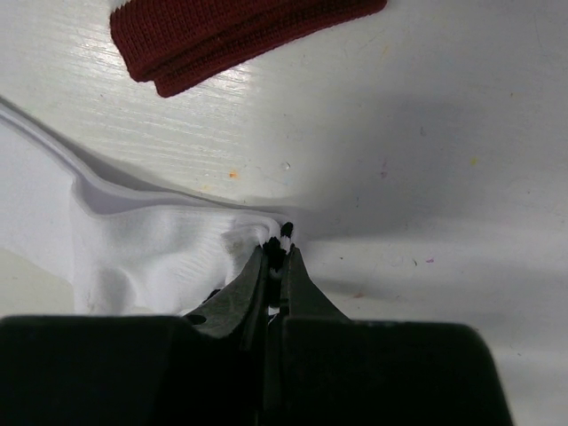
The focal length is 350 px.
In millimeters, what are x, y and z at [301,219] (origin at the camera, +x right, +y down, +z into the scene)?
(4, 4, 150)

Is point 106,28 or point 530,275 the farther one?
point 530,275

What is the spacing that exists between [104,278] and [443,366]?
6.98 inches

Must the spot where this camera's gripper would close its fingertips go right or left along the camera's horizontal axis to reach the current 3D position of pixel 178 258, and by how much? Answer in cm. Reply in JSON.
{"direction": "left", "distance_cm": 4.8}

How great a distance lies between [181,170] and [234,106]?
0.119ft

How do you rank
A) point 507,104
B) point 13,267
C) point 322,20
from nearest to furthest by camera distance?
point 322,20, point 507,104, point 13,267

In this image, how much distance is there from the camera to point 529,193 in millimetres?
132

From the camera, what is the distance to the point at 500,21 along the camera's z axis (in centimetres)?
9.6

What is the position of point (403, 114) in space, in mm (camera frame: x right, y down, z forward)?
(37, -32, 115)

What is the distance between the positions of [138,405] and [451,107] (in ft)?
0.38

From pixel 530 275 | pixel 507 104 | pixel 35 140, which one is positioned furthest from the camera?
pixel 530 275

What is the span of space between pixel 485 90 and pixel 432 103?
0.053 ft

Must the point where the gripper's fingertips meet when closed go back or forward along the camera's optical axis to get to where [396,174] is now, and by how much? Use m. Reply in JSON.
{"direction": "back", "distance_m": 0.018}

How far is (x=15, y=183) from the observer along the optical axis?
0.481 feet

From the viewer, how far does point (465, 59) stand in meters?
0.10

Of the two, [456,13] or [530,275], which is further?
[530,275]

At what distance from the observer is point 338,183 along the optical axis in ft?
0.45

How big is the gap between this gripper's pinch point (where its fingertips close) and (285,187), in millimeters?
30

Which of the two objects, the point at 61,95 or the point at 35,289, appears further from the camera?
the point at 35,289

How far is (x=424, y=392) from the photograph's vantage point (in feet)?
0.10

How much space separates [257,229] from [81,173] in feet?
0.24

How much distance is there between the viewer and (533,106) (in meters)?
0.11

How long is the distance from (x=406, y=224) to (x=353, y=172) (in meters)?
0.04

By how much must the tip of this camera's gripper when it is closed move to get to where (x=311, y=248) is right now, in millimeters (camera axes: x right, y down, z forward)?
(14, -2, 11)

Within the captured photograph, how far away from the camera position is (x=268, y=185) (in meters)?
0.14

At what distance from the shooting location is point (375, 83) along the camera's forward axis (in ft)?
0.36

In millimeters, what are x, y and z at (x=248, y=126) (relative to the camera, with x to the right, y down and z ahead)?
(-15, -30, 123)
